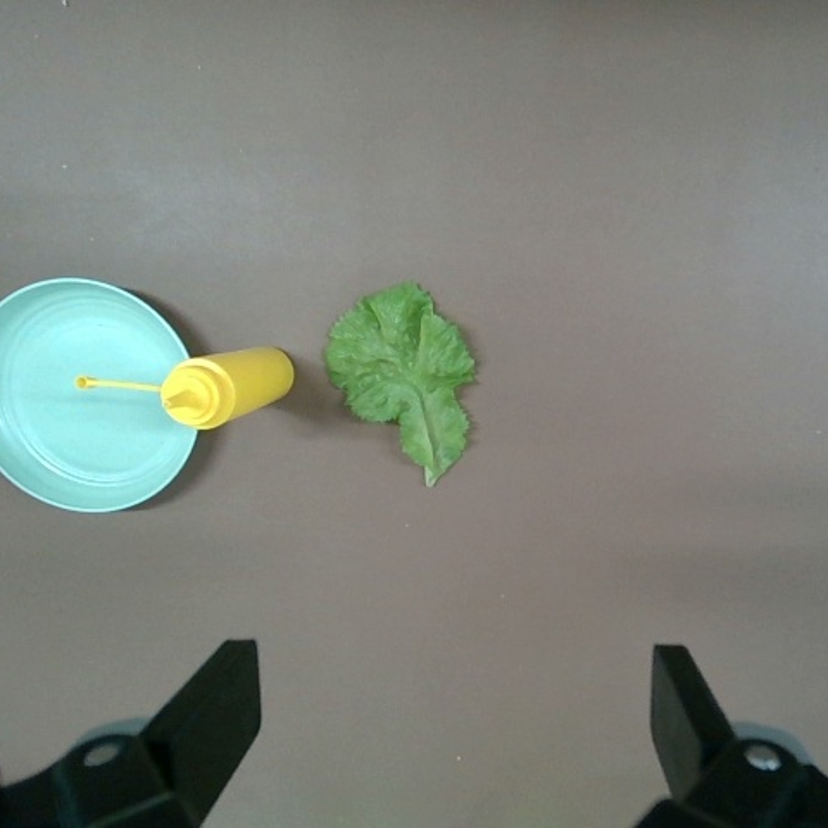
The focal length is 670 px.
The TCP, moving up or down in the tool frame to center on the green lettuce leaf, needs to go 6 centimeters up.
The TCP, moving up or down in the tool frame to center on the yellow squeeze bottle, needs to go 4 centimeters up.
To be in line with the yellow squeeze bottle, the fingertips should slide 18 centimeters to the left.
